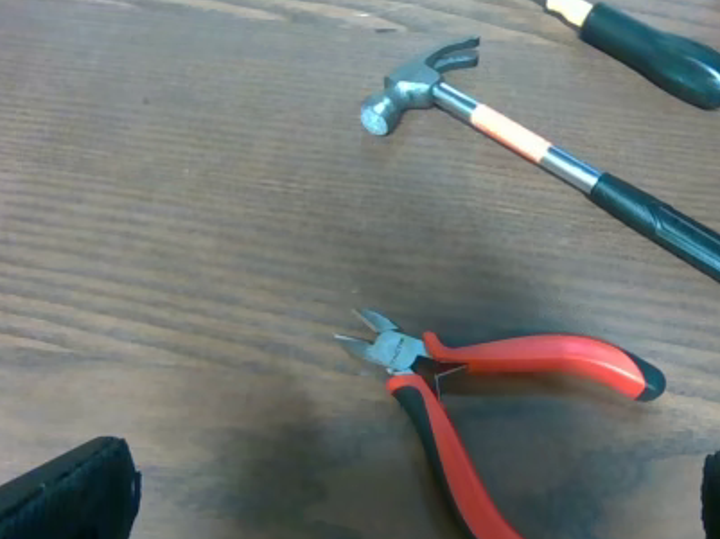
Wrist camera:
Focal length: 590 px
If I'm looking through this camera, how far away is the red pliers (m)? 0.193
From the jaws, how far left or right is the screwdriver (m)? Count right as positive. 0.117
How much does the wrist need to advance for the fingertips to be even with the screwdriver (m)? 0.199
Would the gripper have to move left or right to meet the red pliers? right
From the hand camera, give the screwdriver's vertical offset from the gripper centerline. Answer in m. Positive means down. -0.039
